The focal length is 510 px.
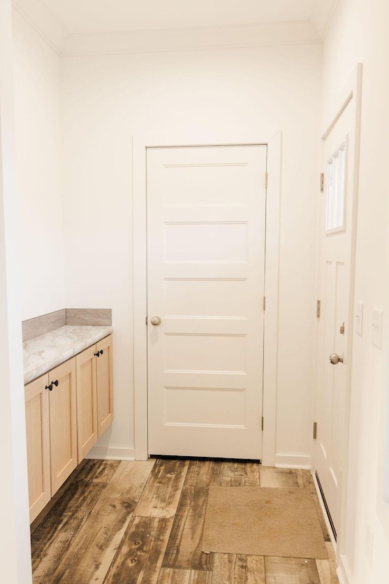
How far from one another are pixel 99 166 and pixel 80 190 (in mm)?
201

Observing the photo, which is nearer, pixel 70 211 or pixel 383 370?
pixel 383 370

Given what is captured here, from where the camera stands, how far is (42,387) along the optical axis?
2.25 meters

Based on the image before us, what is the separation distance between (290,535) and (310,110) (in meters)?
2.42

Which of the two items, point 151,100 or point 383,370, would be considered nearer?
point 383,370

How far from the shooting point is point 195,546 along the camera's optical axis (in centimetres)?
239

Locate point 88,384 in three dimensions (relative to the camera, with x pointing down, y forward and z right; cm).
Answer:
(54, 295, -62)

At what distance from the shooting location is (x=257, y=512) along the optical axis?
8.90 ft

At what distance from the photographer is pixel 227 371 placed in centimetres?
339

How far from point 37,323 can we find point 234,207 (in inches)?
56.0

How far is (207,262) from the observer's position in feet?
11.0

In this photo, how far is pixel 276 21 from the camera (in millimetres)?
3123

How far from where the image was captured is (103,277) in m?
3.44

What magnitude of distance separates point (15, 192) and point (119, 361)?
72.7 inches

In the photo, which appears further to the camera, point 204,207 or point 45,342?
point 204,207

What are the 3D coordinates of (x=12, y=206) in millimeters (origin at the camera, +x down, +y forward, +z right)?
(-295, 1769, -627)

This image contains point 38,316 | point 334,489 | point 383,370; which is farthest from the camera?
point 38,316

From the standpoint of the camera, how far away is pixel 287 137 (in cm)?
323

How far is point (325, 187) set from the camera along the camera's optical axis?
3.03 metres

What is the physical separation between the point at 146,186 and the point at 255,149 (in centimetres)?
74

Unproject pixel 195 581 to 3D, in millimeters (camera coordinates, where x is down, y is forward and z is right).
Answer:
(1212, 2119, 3)

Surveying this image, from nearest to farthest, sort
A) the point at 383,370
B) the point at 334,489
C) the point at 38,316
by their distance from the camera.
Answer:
the point at 383,370, the point at 334,489, the point at 38,316

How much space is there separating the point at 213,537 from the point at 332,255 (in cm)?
154
